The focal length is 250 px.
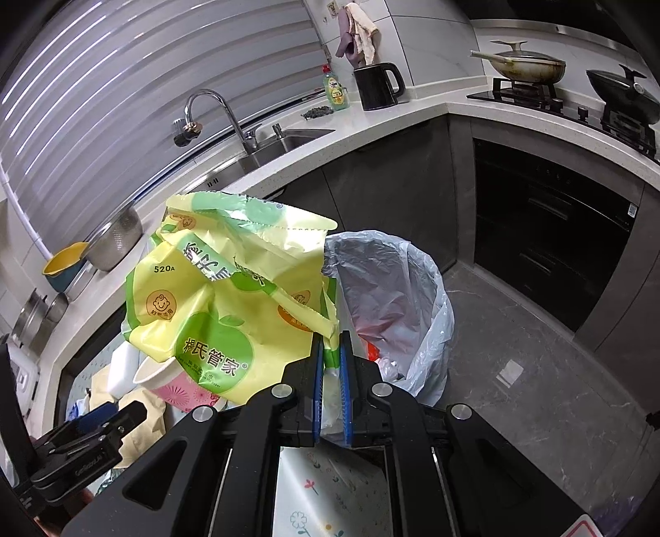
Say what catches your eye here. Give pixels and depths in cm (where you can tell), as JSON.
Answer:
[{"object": "clear liner", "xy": [392, 306]}, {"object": "stove", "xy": [507, 98], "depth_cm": 56.9}, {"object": "crumpled yellow-green plastic bag", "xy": [231, 298], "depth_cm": 13.4}]

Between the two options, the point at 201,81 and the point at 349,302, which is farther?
the point at 201,81

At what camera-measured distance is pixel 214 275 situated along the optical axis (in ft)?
0.389

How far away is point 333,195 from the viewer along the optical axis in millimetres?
642

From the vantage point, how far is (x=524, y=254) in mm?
751

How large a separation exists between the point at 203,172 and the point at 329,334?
1051mm

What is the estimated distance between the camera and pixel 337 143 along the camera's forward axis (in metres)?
0.555

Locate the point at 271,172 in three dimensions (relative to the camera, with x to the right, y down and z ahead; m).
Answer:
(-0.136, -0.241, 0.535)

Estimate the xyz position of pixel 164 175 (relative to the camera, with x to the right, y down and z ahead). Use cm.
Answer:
(-71.0, -43.8, 85.4)

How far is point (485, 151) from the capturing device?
0.648 m

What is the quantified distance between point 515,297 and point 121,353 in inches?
51.90

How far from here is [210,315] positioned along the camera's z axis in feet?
0.441

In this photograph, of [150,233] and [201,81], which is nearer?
[150,233]

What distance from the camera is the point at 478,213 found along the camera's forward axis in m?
0.859

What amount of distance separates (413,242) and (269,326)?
2.785 feet

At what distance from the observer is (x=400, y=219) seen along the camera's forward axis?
2.642 feet

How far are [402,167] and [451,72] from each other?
1.913 ft

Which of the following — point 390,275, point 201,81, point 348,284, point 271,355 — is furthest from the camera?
point 201,81
